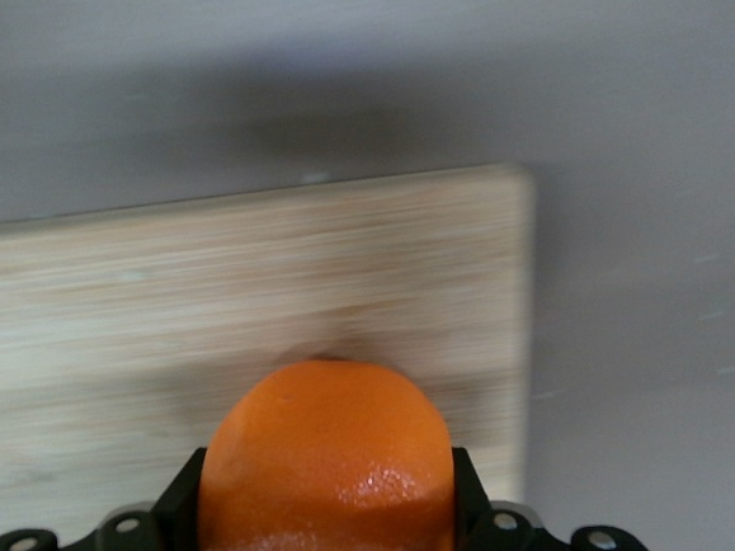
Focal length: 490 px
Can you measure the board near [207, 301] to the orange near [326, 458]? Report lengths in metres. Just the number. 0.060
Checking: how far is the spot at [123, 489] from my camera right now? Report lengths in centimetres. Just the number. 17.6
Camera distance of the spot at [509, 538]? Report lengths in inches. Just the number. 4.1
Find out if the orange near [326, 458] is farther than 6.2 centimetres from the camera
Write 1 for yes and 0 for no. 1
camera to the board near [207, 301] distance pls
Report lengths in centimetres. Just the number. 14.6
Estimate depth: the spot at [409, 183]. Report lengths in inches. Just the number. 5.5
